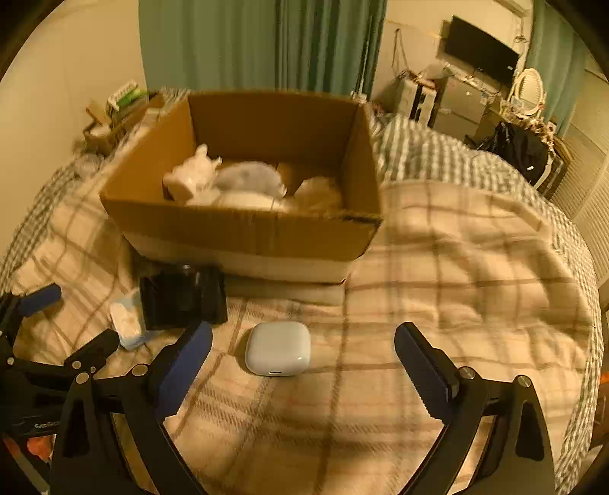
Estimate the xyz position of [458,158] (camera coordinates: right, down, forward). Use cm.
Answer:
(24.9, -15.7, 29.7)

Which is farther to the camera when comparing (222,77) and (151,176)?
(222,77)

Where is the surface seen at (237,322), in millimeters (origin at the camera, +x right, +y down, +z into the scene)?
(-57, 57, 189)

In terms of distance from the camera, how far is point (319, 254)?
16.5 centimetres

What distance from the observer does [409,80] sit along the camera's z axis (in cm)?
128.3

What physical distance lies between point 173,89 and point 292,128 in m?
0.622

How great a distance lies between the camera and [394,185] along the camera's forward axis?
0.294 metres

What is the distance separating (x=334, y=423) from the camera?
0.363ft

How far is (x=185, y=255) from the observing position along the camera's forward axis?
0.178 meters

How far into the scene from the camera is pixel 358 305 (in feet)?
0.679

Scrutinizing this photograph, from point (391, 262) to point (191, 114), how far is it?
0.995ft

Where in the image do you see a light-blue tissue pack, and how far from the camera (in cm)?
[128,322], 15.8 cm

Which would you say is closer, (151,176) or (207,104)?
(151,176)

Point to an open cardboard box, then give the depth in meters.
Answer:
(244,232), 0.146 meters

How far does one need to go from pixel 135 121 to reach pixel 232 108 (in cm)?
37.4

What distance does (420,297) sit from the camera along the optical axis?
0.200m

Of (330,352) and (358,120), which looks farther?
(358,120)

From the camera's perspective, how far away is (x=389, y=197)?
0.281 meters

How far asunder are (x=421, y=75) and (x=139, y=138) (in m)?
2.042

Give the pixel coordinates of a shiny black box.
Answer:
(183, 297)

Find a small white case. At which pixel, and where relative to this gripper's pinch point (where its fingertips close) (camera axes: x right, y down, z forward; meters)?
(277, 348), offset (-0.020, 0.030, 0.028)
